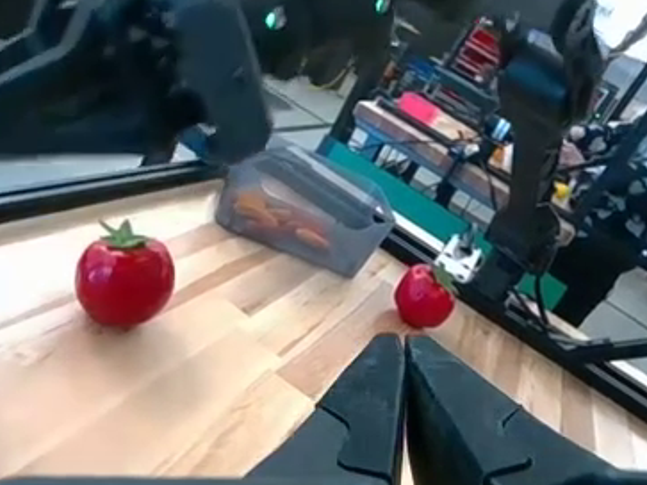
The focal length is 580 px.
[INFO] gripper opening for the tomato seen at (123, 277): 6.3 centimetres
